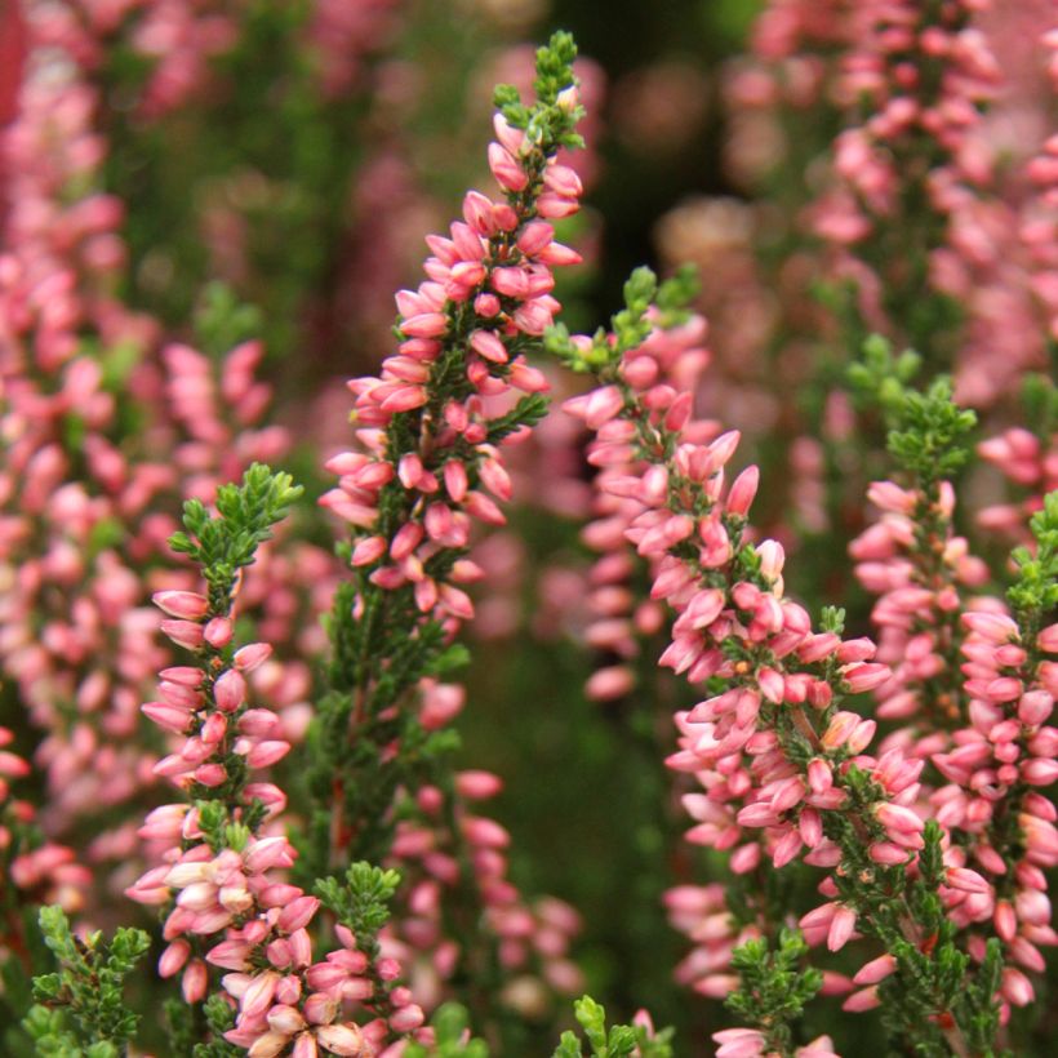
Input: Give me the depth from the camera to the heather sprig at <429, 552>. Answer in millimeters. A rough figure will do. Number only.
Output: 141
